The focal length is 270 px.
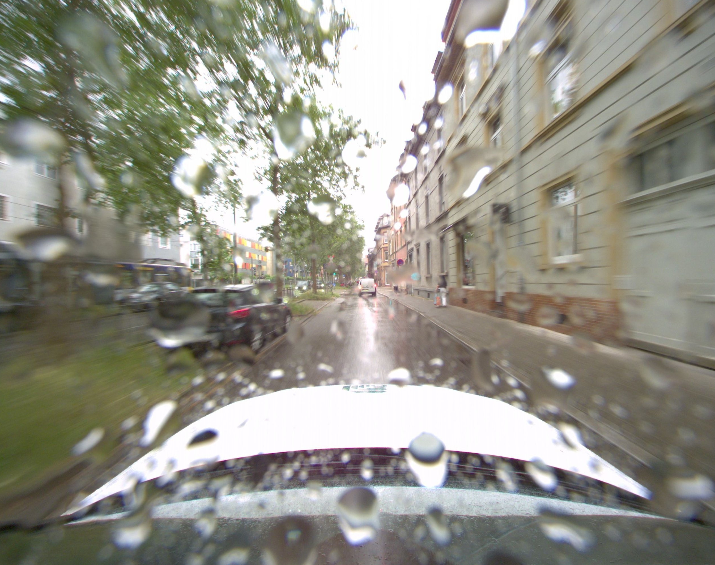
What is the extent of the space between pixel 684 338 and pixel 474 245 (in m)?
7.17

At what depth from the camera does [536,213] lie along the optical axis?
23.2 ft

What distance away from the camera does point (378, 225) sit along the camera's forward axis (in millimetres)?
60030

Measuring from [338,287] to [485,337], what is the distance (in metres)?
50.2

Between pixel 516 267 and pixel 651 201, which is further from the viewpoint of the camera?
pixel 516 267

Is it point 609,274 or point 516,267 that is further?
point 516,267

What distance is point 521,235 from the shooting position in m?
7.68

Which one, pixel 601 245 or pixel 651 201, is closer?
pixel 651 201

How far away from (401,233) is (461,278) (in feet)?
57.6

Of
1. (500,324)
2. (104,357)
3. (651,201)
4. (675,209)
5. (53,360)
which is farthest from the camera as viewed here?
(500,324)

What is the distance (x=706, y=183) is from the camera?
375 centimetres

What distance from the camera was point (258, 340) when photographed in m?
5.40

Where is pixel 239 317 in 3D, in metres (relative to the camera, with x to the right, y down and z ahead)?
(-2.27, 0.66, 5.33)

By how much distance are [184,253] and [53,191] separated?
5731cm

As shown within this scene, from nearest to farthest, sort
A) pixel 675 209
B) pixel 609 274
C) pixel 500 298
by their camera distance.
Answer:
pixel 675 209
pixel 609 274
pixel 500 298

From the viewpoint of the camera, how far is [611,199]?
5008 mm

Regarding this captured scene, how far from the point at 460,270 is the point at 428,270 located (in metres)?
5.84

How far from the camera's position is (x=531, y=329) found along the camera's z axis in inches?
265

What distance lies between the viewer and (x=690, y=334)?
3985 mm

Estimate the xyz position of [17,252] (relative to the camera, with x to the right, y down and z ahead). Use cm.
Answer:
(-1270, -110, 1042)

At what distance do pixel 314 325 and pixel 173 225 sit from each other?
16.4 metres

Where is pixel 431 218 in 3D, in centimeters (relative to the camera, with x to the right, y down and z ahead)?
(464, -399, 1718)

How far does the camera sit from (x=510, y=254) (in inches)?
326
